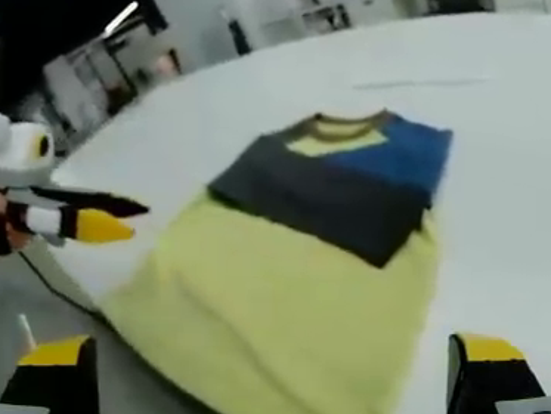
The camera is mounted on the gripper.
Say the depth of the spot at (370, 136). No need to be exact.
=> 422 millimetres
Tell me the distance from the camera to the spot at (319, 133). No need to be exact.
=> 485 millimetres
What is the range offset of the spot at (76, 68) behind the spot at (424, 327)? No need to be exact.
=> 4411 millimetres
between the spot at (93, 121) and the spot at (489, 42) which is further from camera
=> the spot at (93, 121)
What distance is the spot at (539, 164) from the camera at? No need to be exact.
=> 255 millimetres
